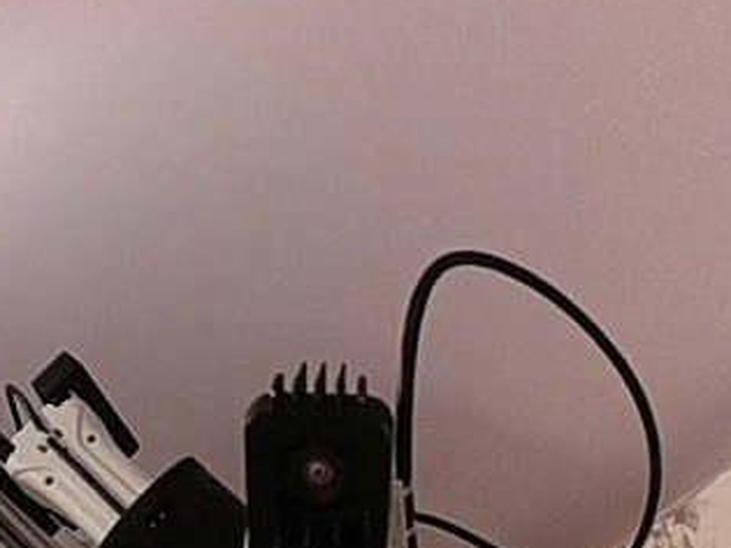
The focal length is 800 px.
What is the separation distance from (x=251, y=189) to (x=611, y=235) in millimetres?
296

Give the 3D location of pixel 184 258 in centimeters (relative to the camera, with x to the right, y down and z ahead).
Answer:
(-15.1, -1.4, 65.9)

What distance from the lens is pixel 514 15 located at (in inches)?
23.98

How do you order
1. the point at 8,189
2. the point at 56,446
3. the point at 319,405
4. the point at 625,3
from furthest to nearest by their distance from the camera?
1. the point at 8,189
2. the point at 625,3
3. the point at 56,446
4. the point at 319,405

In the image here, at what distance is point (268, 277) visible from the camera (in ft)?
2.159

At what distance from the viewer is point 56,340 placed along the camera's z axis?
68.2 centimetres

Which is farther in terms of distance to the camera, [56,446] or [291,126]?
[291,126]

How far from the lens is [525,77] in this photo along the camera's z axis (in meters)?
0.619

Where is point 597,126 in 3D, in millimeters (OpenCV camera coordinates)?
(188, -120, 625)

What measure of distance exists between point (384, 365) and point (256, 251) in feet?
0.467

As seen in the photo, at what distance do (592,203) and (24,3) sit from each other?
1.645 ft

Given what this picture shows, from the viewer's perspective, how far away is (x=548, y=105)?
622 millimetres

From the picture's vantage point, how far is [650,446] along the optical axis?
653 mm

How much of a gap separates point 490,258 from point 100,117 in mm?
341

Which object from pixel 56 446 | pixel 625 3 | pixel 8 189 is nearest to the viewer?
pixel 56 446

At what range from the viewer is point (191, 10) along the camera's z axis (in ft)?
2.017

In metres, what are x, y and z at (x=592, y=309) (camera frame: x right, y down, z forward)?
(0.190, 0.027, 0.652)

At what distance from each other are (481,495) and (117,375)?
34.3cm

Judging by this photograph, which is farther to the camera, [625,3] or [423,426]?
[423,426]

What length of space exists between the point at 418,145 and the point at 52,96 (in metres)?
0.309

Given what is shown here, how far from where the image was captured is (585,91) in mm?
620

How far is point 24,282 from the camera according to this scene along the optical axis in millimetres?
671

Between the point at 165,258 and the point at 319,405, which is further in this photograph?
the point at 165,258
